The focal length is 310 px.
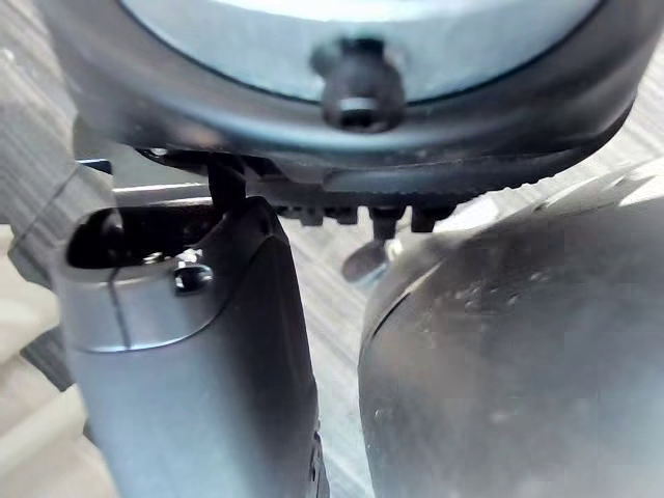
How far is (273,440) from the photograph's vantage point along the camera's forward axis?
6.6 cm

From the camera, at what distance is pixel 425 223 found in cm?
11.2

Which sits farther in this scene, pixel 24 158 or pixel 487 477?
pixel 24 158

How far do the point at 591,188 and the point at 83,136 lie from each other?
16.7cm

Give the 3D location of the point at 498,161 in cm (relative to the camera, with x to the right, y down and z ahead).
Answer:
(3.3, -1.9, 6.5)

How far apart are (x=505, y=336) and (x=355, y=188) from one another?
0.182ft

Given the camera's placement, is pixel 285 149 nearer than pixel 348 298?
Yes

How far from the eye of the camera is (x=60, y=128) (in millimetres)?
620

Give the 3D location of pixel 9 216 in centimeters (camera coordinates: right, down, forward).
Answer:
(-69.3, -7.8, 64.8)

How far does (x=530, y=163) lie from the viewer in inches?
2.62

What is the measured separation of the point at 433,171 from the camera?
0.07m

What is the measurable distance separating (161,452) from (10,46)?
37.49 inches

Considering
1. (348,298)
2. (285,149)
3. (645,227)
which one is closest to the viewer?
(285,149)

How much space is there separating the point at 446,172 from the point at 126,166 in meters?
0.07

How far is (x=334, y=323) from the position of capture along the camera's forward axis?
63.9 centimetres

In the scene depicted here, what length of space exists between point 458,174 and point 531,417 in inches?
2.14

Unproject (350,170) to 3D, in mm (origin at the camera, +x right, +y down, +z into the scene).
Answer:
(2, -17, 66)

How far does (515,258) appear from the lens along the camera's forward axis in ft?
0.34

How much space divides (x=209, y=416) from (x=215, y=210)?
0.04m

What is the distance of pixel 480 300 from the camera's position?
0.10m

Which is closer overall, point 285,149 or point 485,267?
point 285,149

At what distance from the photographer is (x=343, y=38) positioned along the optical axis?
0.04 m

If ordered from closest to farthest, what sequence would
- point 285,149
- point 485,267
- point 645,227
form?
point 285,149 < point 645,227 < point 485,267
